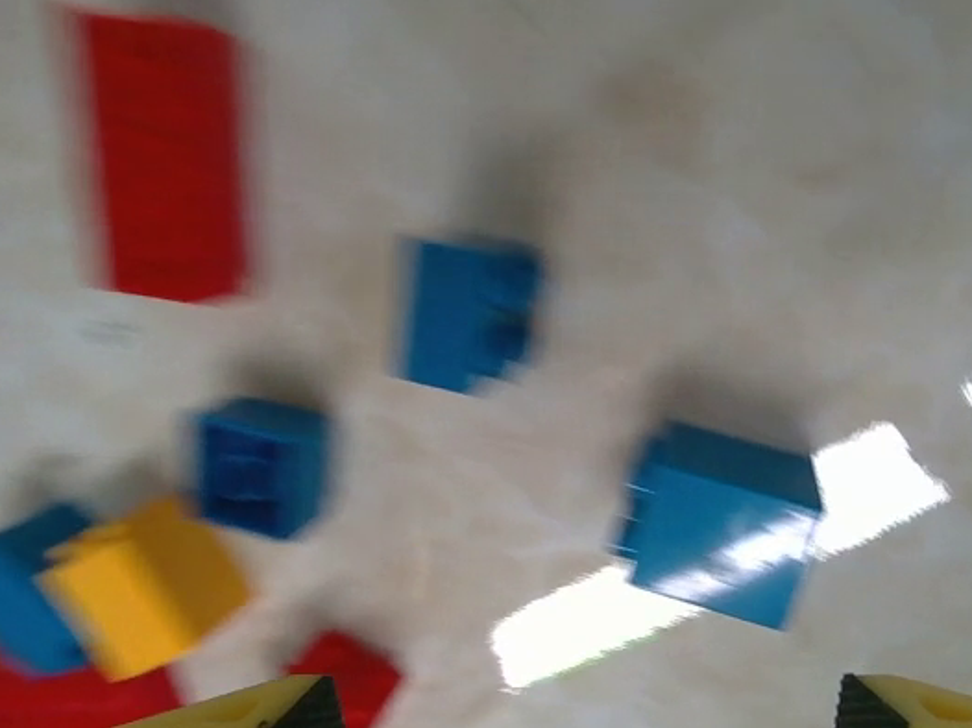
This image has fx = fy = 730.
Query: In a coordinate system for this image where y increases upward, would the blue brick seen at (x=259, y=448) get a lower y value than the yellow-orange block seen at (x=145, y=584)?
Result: no
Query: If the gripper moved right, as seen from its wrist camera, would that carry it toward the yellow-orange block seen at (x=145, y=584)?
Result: no
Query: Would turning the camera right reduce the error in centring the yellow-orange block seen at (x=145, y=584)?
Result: no
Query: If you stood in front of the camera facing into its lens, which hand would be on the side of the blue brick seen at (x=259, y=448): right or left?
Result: right
